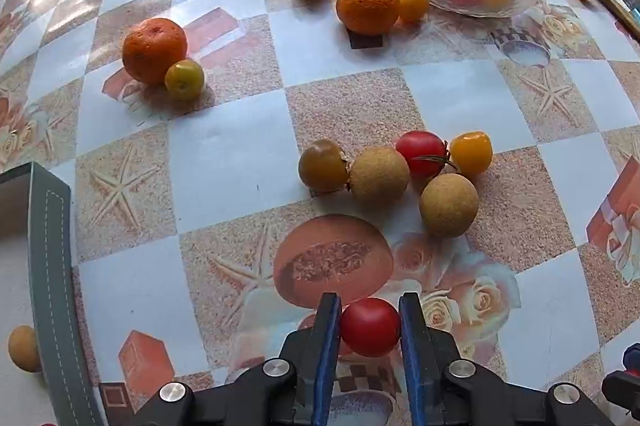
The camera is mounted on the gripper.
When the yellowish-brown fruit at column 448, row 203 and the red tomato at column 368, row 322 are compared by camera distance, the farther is the yellowish-brown fruit.
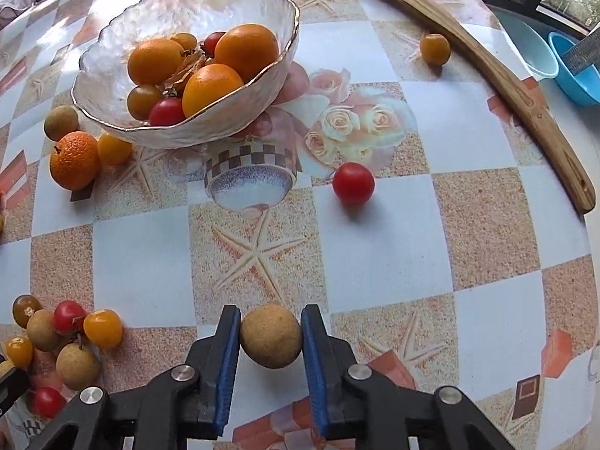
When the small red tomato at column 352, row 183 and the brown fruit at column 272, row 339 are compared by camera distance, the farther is the small red tomato.
